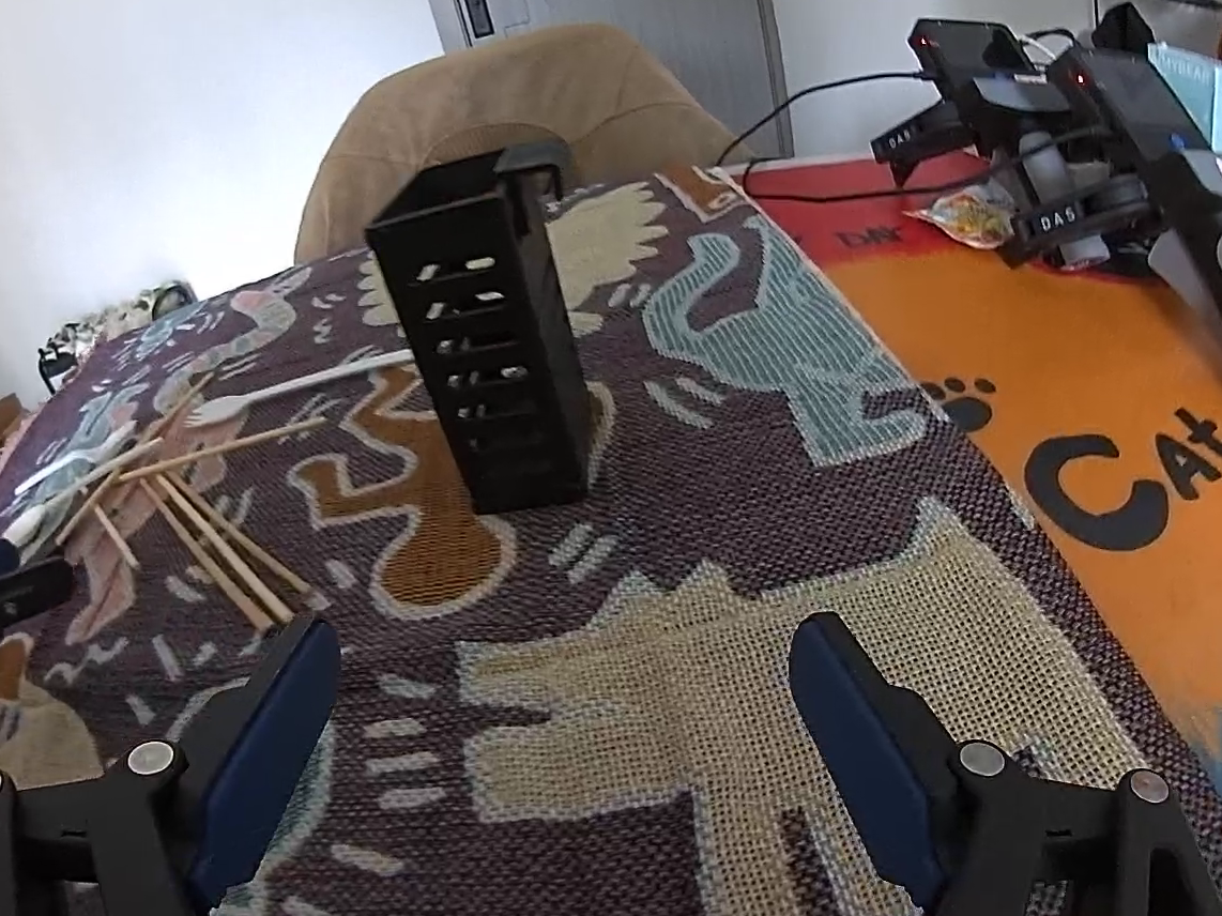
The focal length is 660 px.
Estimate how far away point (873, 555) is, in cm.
19.5
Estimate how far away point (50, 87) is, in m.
1.368
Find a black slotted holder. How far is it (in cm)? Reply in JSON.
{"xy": [459, 244], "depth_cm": 19.3}
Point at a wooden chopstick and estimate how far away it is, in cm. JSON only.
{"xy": [311, 423], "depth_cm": 35.1}
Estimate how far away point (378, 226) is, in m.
0.190
